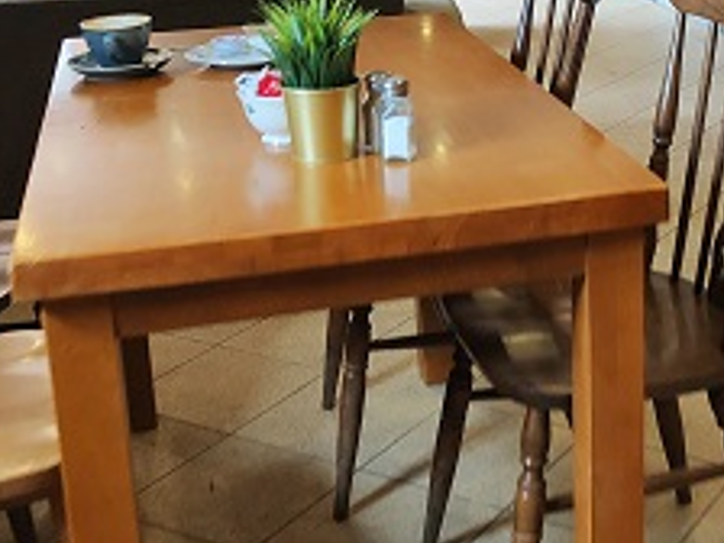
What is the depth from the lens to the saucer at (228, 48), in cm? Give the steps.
Edges: (185, 53), (271, 53)
Actual size parallel to the image plane ≈ 15.3 cm
Apparent size = 271 - 185 = 86 px
Focal length ≈ 1280 px
Depth = focal length * actual size / apparent size = 1280 * 15.3 / 86 = 227.7 cm
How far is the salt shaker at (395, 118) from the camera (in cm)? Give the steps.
Edges: (397, 75), (397, 161)
Actual size parallel to the image plane ≈ 10.7 cm
Apparent size = 161 - 75 = 86 px
Depth = focal length * actual size / apparent size = 1280 * 10.7 / 86 = 159.3 cm
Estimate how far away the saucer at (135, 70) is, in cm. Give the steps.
Edges: (65, 64), (171, 60)
Actual size parallel to the image plane ≈ 17.9 cm
Apparent size = sqrt((171 - 65)^2 + (64 - 60)^2) = 106 px
Depth = focal length * actual size / apparent size = 1280 * 17.9 / 106 = 216.2 cm
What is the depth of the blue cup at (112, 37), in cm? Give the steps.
Edges: (80, 33), (151, 33)
Actual size parallel to the image plane ≈ 12.0 cm
Apparent size = 151 - 80 = 71 px
Depth = focal length * actual size / apparent size = 1280 * 12.0 / 71 = 216.3 cm
